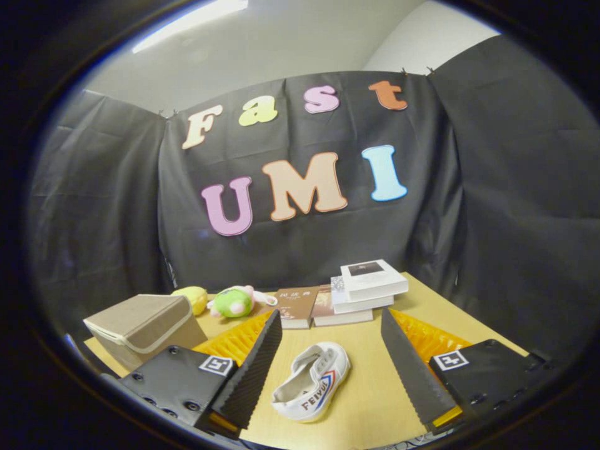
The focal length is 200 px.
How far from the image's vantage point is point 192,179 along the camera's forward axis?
1125 millimetres

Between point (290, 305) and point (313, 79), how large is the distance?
1410 millimetres

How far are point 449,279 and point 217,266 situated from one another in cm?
127.9

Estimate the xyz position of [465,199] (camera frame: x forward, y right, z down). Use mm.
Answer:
(780, 819, -164)

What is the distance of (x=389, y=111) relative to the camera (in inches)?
35.47

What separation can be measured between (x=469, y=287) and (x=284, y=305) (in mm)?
942

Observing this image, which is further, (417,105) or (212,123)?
(212,123)

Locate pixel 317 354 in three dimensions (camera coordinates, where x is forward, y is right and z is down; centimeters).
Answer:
(31.1, 2.1, 27.6)

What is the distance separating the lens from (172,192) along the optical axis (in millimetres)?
1140

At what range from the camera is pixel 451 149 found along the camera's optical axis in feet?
2.558

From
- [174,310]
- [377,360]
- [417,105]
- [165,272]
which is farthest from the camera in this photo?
[165,272]

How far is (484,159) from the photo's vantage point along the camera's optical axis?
602mm

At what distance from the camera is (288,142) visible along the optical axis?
1024mm

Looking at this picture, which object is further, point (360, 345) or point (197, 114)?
point (197, 114)

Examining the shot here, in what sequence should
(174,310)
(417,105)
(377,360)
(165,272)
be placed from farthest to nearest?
(165,272)
(417,105)
(174,310)
(377,360)

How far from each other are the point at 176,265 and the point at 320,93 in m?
1.483

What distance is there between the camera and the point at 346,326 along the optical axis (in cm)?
48.7

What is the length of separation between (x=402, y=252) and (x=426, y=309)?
0.457 metres

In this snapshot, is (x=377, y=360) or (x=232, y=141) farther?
(x=232, y=141)

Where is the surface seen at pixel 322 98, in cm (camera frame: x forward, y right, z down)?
(98.6, 9.2, -85.5)

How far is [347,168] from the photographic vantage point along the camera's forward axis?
0.972 m

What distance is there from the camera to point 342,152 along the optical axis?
0.974 meters

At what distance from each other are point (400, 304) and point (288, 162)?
0.900 m
